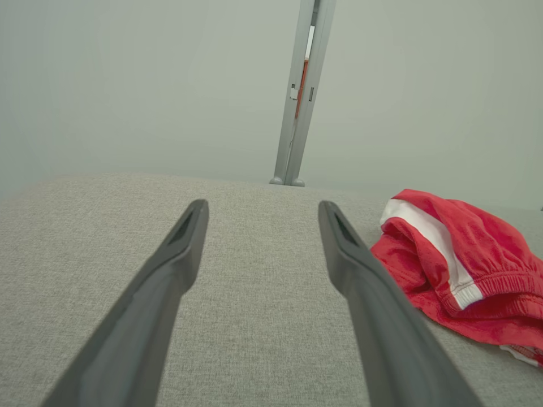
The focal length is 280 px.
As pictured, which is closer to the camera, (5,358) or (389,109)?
(5,358)

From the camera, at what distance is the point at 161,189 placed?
404 millimetres

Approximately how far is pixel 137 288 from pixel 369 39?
0.77 metres

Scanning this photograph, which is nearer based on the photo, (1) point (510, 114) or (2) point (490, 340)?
(2) point (490, 340)

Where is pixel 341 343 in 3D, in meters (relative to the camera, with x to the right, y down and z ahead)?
(0.056, 0.113, 0.227)

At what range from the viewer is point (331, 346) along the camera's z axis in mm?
224

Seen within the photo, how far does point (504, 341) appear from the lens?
231mm

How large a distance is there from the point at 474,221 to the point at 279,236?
0.20m

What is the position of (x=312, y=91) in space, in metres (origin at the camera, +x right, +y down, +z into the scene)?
(0.106, -0.288, 0.704)

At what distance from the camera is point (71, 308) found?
216 mm

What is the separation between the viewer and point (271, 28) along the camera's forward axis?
2.044 ft

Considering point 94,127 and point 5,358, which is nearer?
point 5,358

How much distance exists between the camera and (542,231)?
0.47 metres

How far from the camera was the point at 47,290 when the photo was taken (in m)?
0.23

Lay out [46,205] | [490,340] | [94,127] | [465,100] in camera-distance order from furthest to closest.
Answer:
1. [465,100]
2. [94,127]
3. [46,205]
4. [490,340]

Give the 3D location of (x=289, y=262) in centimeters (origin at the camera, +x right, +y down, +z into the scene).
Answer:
(1.9, 6.2, 29.8)

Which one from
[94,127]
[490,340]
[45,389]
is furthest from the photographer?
[94,127]

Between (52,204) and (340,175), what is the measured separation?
2.322ft

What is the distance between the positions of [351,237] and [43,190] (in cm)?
45.3

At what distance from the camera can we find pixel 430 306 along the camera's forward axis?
261mm

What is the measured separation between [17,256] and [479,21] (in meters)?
1.00

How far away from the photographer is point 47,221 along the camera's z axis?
0.31 meters

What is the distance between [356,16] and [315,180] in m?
0.42
